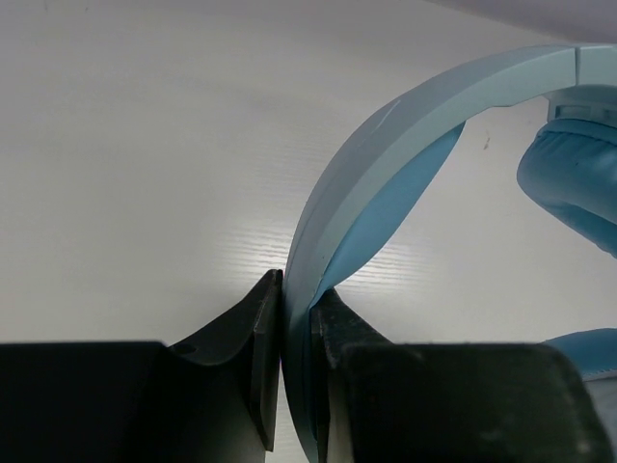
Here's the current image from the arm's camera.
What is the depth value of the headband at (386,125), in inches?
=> 4 in
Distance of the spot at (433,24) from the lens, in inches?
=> 18 in
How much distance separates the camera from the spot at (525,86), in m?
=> 0.09 m
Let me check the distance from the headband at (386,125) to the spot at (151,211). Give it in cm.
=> 25 cm
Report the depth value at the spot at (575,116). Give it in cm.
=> 12 cm
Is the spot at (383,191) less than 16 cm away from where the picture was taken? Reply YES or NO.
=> YES
